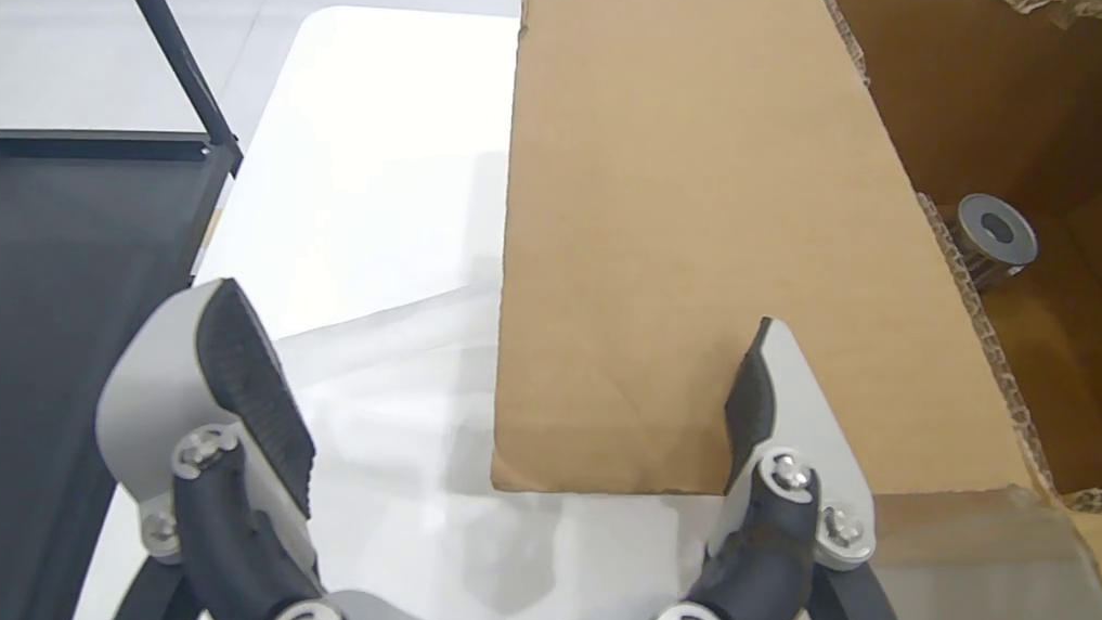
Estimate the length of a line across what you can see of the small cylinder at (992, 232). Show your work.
Physical span ≈ 4.7 cm
Edges: (975, 193), (1011, 275)
Span in the image = sqrt((1011 - 975)^2 + (275 - 193)^2) = 90 px
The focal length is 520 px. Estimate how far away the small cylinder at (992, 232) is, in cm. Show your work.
Depth = focal length * physical span / span in the image = 520 * 4.7 / 90 = 27.2 cm
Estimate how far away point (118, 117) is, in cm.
119.5
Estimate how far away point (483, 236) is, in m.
0.32
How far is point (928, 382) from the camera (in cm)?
11.8
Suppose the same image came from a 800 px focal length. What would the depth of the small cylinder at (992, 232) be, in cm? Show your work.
Depth = focal length * physical span / span in the image = 800 * 4.7 / 90 = 41.8 cm
